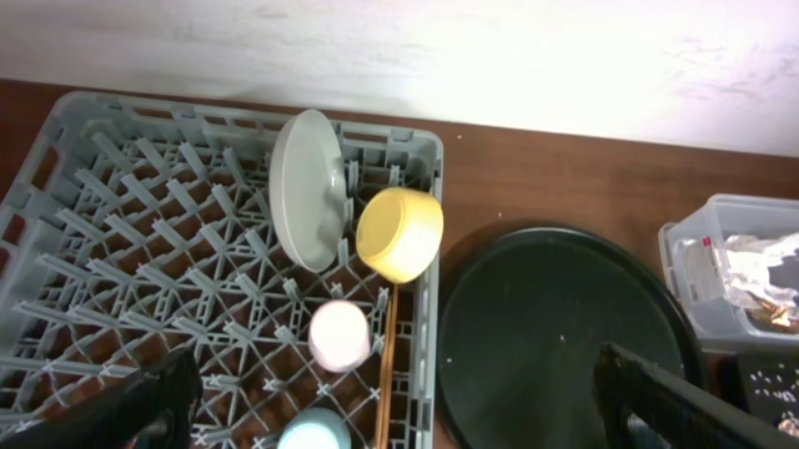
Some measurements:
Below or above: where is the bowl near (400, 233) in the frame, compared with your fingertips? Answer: Above
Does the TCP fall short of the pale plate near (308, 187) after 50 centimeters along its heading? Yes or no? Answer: No
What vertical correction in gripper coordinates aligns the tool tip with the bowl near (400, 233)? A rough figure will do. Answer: 13 centimeters down
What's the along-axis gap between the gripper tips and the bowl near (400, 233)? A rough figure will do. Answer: 33 centimeters
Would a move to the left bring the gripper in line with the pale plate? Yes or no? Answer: Yes
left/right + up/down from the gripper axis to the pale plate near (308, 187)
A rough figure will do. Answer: 11 centimeters left, 10 centimeters down
